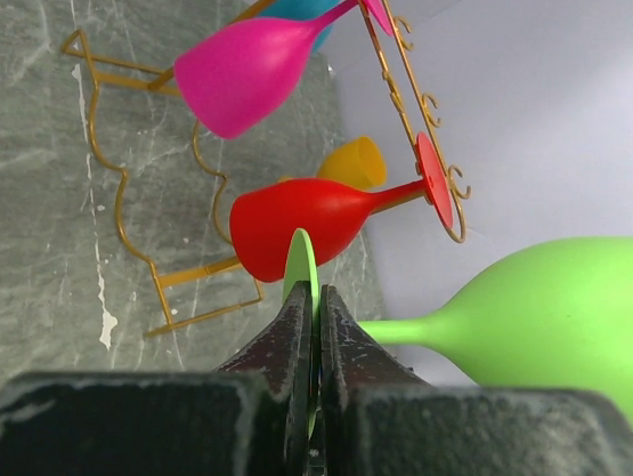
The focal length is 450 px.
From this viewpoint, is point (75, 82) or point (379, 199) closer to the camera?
point (379, 199)

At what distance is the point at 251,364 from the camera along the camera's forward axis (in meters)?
0.081

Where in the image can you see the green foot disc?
(301, 272)

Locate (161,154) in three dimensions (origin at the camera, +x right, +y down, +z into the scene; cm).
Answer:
(-19.9, -10.7, 57.4)

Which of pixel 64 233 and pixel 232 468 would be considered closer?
pixel 232 468

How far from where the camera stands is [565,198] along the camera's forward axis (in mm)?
783

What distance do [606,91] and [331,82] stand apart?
1.823 feet

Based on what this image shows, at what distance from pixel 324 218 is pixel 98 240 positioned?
27.0cm

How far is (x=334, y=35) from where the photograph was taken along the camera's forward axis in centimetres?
97.1

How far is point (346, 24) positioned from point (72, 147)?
66.6 cm

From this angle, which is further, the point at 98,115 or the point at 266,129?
the point at 266,129

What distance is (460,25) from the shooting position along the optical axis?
35.88 inches

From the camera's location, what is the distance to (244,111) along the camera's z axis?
1.232ft

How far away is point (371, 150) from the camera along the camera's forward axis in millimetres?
701

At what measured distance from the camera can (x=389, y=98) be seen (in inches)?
39.42

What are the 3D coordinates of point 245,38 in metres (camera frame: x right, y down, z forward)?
(-0.055, -0.156, 0.348)

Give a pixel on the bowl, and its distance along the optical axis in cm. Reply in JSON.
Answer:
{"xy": [575, 327], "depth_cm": 14.9}

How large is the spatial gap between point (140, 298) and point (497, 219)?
65.6cm

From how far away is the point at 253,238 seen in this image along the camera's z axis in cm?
36.4
